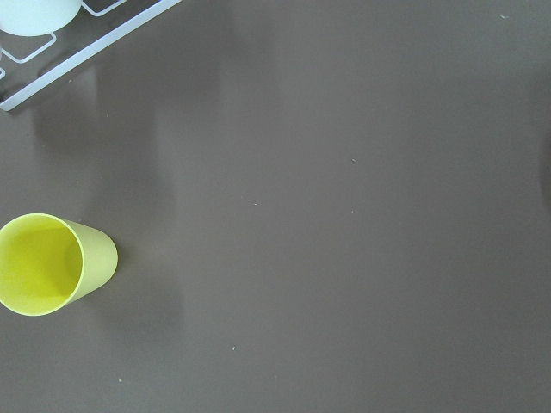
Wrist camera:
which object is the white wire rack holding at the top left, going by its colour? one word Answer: white
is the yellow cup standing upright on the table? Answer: no, it's lying on its side
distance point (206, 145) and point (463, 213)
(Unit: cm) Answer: 24.7 cm
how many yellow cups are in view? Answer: just one
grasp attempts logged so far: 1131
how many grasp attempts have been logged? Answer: 1131 grasp attempts
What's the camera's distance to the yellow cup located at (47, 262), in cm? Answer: 34.9 cm
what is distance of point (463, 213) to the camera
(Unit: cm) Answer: 36.7 cm
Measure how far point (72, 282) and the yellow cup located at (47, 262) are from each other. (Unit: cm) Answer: 3.0 cm
